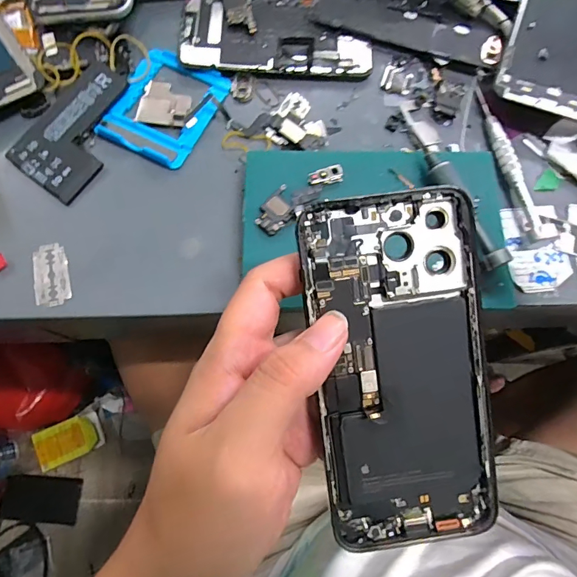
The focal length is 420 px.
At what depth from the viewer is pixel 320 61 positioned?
1.010 feet

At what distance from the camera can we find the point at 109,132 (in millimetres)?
283

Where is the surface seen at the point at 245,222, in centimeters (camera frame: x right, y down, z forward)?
(-2.7, -4.3, 26.6)

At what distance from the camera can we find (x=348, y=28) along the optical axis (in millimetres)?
316

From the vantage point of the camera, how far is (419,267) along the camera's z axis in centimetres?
18.8

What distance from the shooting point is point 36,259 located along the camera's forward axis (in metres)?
0.266

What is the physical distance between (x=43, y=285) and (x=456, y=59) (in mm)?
337

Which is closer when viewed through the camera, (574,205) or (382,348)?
(382,348)

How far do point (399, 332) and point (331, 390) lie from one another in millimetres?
40

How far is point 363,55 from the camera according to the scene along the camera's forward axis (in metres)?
0.313

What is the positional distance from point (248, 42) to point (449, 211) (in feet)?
0.719

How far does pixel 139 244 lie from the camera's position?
27.2 cm

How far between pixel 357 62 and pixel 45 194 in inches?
9.55

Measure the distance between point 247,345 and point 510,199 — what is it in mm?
224

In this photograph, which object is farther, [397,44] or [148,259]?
[397,44]

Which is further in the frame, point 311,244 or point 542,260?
point 542,260

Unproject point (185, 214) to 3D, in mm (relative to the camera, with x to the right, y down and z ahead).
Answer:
(-71, -51, 282)

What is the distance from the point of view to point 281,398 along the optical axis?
153 millimetres

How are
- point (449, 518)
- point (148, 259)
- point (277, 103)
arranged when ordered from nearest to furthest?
point (449, 518)
point (148, 259)
point (277, 103)

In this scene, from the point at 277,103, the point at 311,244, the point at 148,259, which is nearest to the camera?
the point at 311,244

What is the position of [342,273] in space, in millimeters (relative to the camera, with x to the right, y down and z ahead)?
(23, -6, 183)

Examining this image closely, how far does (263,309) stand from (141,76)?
0.228 meters

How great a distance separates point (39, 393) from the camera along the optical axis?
79.9cm
